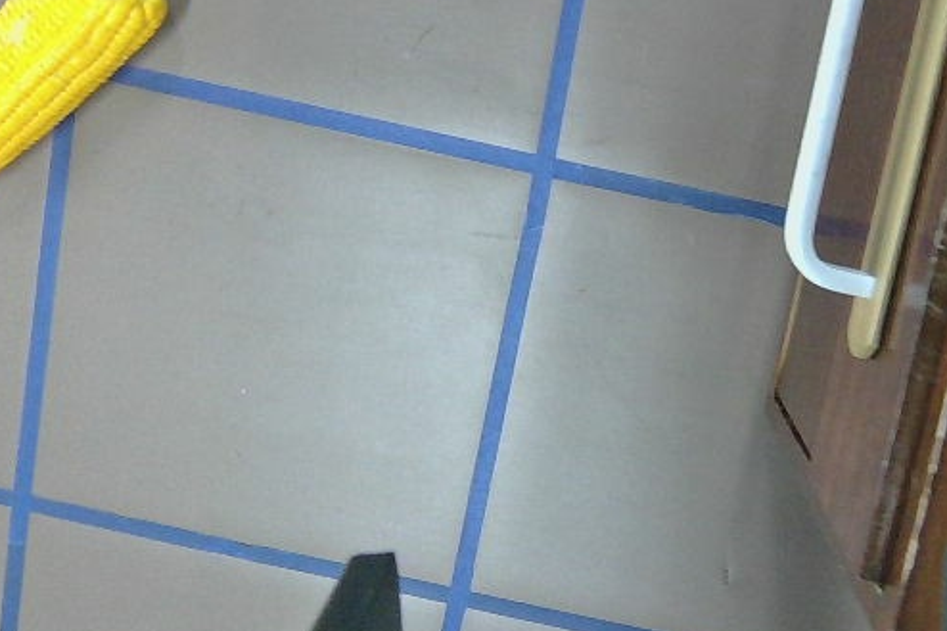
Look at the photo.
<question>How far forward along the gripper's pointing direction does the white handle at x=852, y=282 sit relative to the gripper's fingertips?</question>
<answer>13 centimetres</answer>
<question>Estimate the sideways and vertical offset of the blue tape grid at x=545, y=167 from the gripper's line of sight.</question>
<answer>left by 4 centimetres, up by 7 centimetres</answer>
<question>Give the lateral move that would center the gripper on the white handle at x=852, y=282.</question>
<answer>right by 7 centimetres</answer>
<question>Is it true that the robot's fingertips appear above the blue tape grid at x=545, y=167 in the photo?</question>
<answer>no</answer>
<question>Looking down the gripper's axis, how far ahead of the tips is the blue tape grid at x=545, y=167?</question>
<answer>29 centimetres</answer>
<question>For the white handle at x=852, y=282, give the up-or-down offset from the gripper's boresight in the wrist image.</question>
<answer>up by 3 centimetres</answer>
